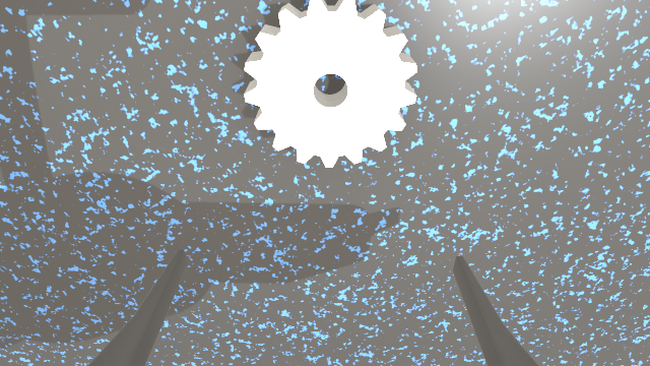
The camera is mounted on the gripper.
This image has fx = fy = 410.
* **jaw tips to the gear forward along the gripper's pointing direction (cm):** 2
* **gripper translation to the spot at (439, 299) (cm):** right by 6, down by 6 and forward by 4
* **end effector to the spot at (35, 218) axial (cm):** 3
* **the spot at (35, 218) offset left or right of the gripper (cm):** left by 13
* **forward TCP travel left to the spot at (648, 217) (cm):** 4
